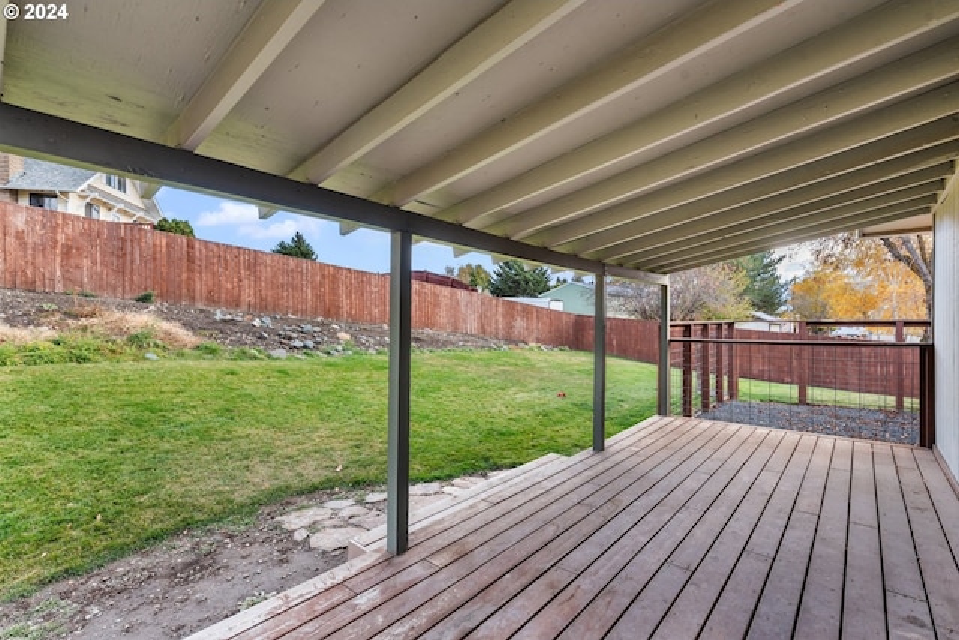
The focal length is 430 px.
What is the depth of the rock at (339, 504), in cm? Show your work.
Endpoints: (322, 504), (355, 503)
Actual size ≈ 28.4 cm
Size in the image = √((355 - 322)² + (504 - 503)²) = 33 px
Depth = focal length · actual size / size in the image = 430 · 28.4 / 33 = 370.1 cm
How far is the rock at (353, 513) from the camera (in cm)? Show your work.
Endpoints: (337, 515), (367, 508)
Actual size ≈ 26.3 cm
Size in the image = √((367 - 337)² + (515 - 508)²) = 31 px
Depth = focal length · actual size / size in the image = 430 · 26.3 / 31 = 364.8 cm
